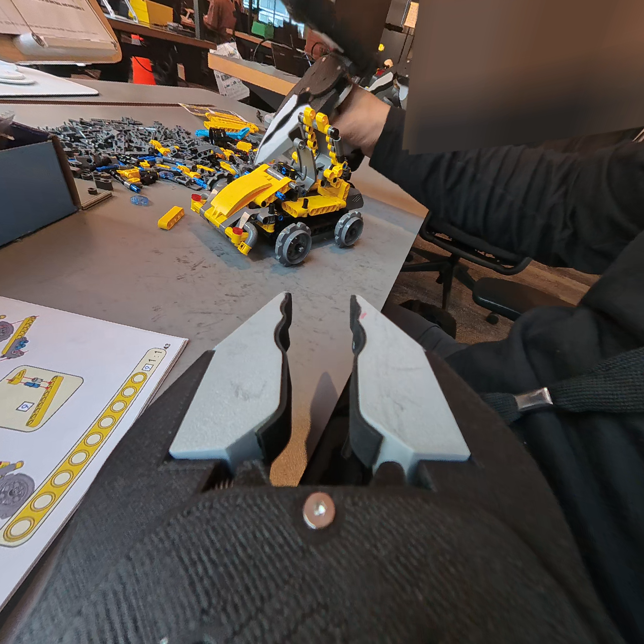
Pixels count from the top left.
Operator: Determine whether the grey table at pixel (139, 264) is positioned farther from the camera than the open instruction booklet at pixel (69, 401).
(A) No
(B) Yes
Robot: B
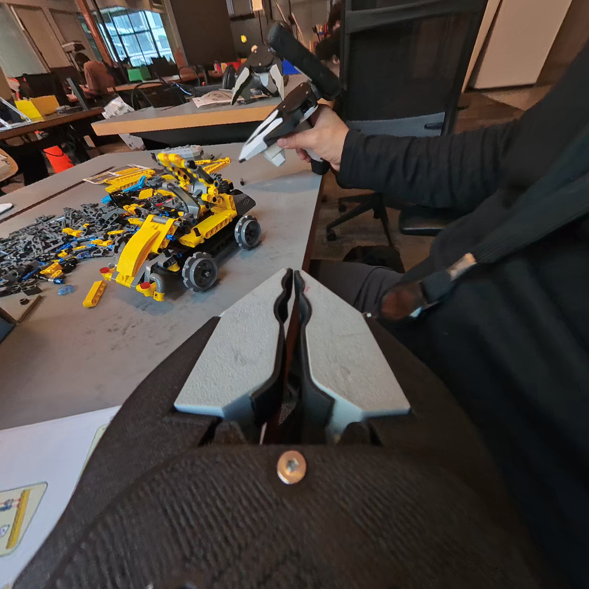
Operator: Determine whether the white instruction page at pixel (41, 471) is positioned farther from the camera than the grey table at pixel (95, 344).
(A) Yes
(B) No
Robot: B
